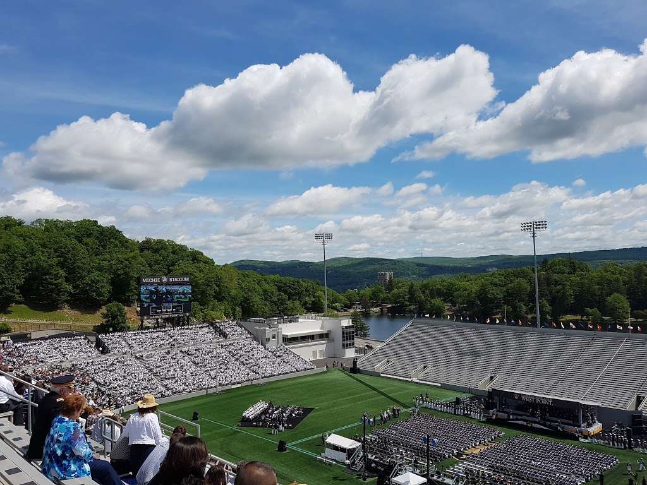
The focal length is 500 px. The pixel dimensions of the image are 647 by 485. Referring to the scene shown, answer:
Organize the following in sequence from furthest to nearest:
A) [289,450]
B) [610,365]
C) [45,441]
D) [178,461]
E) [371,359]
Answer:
[371,359] > [610,365] > [289,450] > [45,441] > [178,461]

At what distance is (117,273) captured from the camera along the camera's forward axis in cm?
7112

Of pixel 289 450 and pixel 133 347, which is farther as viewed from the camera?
pixel 133 347

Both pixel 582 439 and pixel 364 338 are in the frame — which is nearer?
pixel 582 439

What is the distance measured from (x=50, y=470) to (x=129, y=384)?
1331 inches

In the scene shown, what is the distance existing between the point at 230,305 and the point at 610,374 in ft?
181

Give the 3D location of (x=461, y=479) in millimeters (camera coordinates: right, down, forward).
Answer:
(6110, 10501, 22047)

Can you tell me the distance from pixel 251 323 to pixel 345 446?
95.5 feet

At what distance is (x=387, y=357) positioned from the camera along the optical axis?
4962cm

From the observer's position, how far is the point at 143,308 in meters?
45.1

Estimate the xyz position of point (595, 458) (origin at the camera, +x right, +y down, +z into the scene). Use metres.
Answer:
(13.24, 10.54, 24.25)

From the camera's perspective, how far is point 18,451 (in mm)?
7180

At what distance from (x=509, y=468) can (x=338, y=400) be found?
1553 cm

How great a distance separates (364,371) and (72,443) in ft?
143

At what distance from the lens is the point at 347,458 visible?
24703 millimetres

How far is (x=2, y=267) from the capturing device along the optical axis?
59.3 meters

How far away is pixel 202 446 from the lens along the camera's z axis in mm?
4508

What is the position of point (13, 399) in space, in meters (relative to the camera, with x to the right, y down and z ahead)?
(-5.95, 3.01, 9.56)

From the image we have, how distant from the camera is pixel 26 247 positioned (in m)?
69.6

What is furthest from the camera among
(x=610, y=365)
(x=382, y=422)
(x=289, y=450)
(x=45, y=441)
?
(x=610, y=365)

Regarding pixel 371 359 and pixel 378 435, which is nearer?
pixel 378 435

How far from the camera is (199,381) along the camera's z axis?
39812mm

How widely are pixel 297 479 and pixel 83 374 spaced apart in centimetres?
2114
